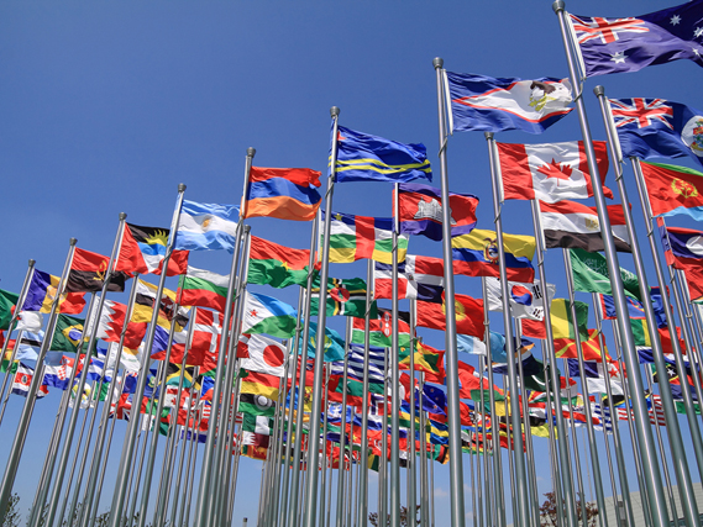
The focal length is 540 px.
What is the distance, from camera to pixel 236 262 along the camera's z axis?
45.6ft

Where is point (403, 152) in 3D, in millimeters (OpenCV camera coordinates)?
(1346, -2888, 13945)

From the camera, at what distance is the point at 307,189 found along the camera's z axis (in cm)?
1463

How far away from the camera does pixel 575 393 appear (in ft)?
94.0

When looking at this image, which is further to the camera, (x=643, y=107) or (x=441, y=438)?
(x=441, y=438)

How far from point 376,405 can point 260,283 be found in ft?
58.4

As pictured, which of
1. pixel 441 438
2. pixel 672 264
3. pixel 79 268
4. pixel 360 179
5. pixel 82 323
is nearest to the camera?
pixel 360 179

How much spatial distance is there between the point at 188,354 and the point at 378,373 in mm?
8921

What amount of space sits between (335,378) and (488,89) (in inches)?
761

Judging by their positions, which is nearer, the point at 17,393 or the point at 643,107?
the point at 643,107

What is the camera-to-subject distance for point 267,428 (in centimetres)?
3416

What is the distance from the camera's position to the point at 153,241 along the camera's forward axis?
19.4 meters

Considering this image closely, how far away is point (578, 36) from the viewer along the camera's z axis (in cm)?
1071

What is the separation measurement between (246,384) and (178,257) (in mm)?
8675

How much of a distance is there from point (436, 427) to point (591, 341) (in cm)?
1541

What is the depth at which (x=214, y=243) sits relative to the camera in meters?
17.0

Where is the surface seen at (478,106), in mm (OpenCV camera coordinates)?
(2721, -3356, 11498)

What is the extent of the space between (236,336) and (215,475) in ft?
12.7

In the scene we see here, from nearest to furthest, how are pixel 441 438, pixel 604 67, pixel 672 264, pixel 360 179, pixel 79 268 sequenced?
pixel 604 67 < pixel 360 179 < pixel 672 264 < pixel 79 268 < pixel 441 438

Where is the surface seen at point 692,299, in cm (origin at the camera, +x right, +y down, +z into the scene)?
(1112, 117, 1760)

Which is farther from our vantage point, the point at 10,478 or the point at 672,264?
the point at 672,264

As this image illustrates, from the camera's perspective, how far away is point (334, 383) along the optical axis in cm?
2813

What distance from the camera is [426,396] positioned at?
1146 inches
